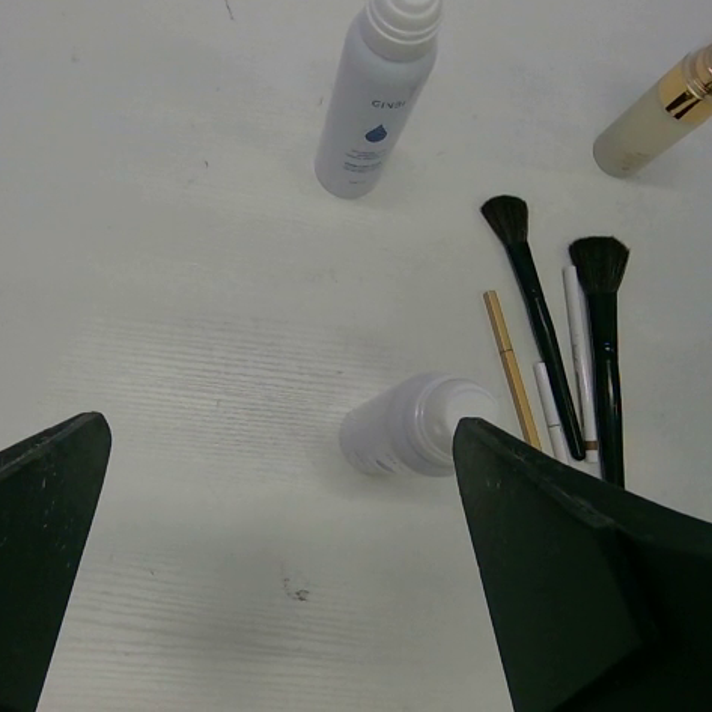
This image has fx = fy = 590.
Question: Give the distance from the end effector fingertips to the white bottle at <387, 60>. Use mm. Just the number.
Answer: 187

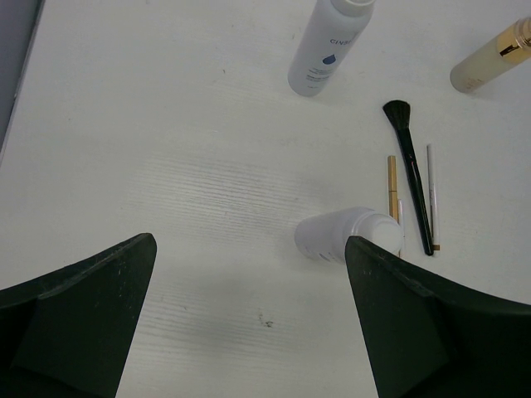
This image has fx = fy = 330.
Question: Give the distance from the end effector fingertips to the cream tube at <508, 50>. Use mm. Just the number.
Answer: 334

